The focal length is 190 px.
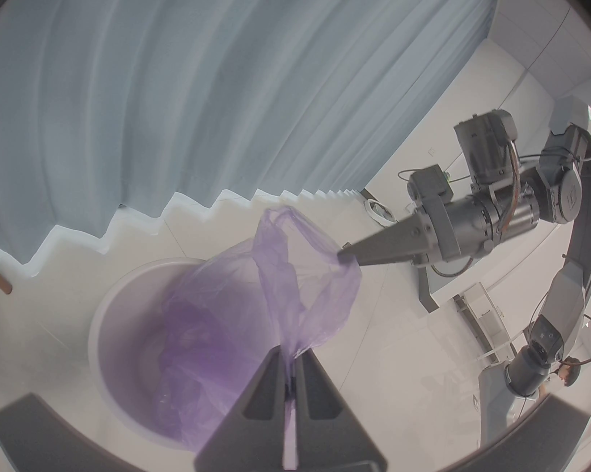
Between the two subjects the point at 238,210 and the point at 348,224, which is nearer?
the point at 238,210

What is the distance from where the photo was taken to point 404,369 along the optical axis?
0.639 m

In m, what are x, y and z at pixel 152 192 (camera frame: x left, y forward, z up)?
(0.352, 0.390, 0.114)

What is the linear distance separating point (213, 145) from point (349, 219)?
106.5 cm

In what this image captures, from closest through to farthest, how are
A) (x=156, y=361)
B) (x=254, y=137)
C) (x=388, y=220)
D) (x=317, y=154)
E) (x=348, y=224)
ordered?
1. (x=156, y=361)
2. (x=254, y=137)
3. (x=317, y=154)
4. (x=348, y=224)
5. (x=388, y=220)

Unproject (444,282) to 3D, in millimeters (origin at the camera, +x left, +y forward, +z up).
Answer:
(-1063, 1102, -307)

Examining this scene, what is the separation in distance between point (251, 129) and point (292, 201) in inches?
20.83

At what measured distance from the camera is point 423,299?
3.768 feet

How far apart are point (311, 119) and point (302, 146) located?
12.2 cm

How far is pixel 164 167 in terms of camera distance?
1.182 ft

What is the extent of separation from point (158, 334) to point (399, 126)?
73.30 inches

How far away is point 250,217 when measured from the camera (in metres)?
0.745

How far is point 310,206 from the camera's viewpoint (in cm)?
109.9

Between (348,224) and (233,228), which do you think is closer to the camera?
(233,228)

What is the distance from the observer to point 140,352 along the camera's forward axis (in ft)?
0.789

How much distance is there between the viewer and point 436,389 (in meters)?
0.646

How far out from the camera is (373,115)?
3.041 ft

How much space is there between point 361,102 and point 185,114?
30.89 inches

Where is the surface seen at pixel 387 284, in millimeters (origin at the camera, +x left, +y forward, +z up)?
(-551, 1036, -283)

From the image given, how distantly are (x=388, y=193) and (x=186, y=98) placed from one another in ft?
6.876

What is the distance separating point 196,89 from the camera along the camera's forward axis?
1.088 feet

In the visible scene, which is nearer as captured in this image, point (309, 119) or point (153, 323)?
point (153, 323)

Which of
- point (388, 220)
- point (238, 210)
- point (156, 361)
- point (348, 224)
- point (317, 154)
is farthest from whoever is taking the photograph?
point (388, 220)
